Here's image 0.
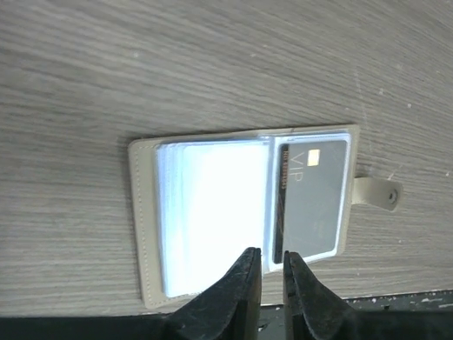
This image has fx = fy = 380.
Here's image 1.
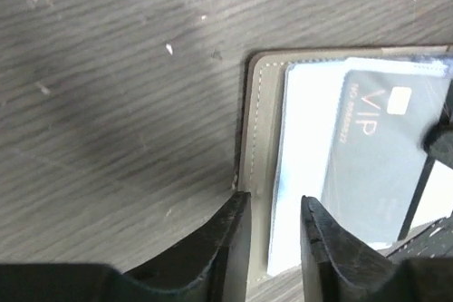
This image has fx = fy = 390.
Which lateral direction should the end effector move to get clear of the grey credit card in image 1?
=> left
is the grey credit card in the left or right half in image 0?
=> right
